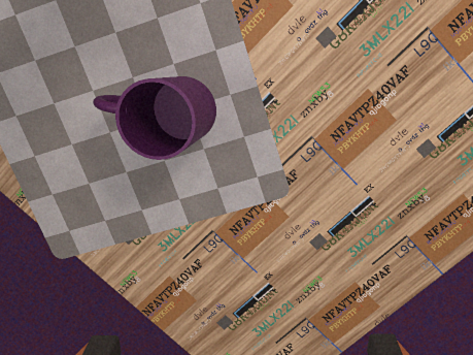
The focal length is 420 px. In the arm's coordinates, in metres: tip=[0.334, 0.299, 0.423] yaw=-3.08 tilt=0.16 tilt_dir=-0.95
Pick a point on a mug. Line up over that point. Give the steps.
Mug: pixel (161, 115)
Going straight down, the gripper lands at: (284, 145)
Error right in the image ~ -0.135 m
Error up in the image ~ 0.030 m
Image right, in the arm's axes = (cos(yaw), sin(yaw)) = (cos(-3.08), sin(-3.08)) = (-0.998, -0.062)
Image up, in the arm's axes = (-sin(yaw), cos(yaw)) = (0.062, -0.998)
Move = error right * image right + error up * image up = -0.135 * (-0.998, -0.062) + 0.030 * (0.062, -0.998) = (0.137, -0.022) m
New position = tip + move = (0.334, 0.299) + (0.137, -0.022) = (0.471, 0.277) m
Distance to move = sqrt(0.137**2 + (-0.022)**2) = 0.139 m
Lined up before moving (within 0.02 m)? 0.139 >= 0.02, so no
